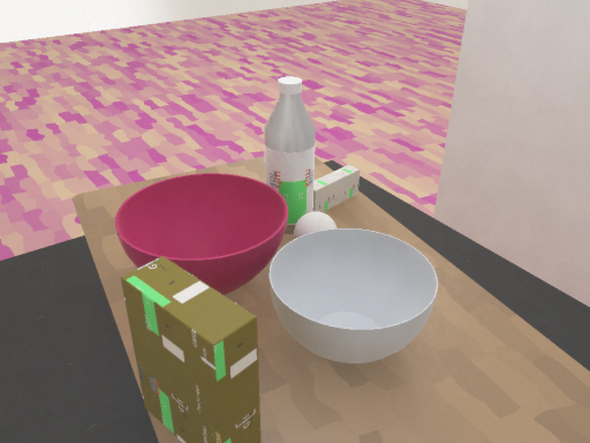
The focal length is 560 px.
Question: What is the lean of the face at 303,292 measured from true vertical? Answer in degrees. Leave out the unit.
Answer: 40

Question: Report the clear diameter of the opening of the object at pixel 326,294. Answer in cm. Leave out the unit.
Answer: 16.5

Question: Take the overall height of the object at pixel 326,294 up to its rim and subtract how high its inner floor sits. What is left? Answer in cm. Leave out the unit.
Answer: 8.3

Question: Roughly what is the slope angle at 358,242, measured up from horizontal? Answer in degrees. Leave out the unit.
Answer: 84

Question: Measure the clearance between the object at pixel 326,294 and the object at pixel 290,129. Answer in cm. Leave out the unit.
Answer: 12.9

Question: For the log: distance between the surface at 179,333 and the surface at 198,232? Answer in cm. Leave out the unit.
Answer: 33.5

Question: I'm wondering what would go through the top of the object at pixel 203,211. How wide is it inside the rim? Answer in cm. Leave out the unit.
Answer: 19.0

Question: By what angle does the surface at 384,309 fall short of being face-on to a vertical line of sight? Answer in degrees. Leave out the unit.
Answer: 41

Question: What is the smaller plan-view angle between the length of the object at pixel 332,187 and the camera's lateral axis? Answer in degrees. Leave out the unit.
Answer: 45

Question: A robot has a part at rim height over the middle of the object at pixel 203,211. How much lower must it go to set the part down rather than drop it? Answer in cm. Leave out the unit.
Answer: 9.1

